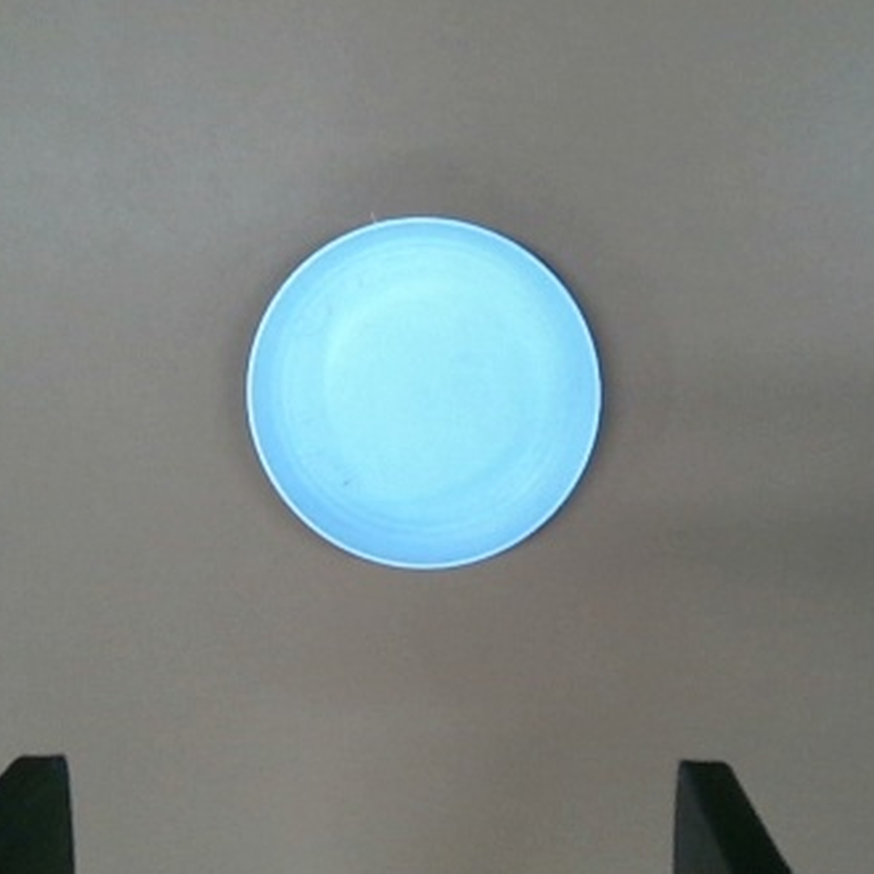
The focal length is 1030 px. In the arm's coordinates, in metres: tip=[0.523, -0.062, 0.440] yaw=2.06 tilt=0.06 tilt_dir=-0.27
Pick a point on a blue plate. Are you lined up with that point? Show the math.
Blue plate: pixel (425, 366)
Where the gripper would land: (450, 441)
Error right in the picture ≈ -0.014 m
Error up in the picture ≈ 0.044 m
Picture right, in the arm's axes = (cos(yaw), sin(yaw)) = (cos(2.06), sin(2.06)) = (-0.470, 0.883)
Picture up, in the arm's axes = (-sin(yaw), cos(yaw)) = (-0.883, -0.470)
Move = error right * picture right + error up * picture up = -0.014 * (-0.470, 0.883) + 0.044 * (-0.883, -0.470) = (-0.032, -0.033) m
Goal = tip + move = (0.523, -0.062) + (-0.032, -0.033) = (0.491, -0.095) m
Distance to move = sqrt((-0.032)^2 + (-0.033)^2) = 0.046 m
Lined up (within 0.02 m)? 0.046 >= 0.02, so no
